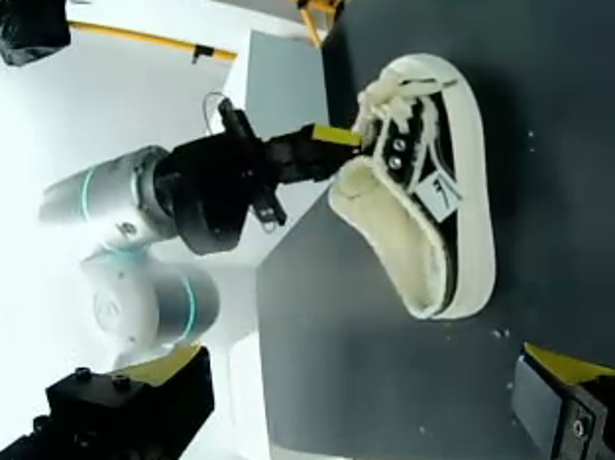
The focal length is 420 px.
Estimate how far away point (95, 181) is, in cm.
35.2
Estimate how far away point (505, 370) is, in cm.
29.8
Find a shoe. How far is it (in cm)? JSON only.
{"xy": [413, 195], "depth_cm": 30.4}
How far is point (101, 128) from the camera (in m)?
1.59
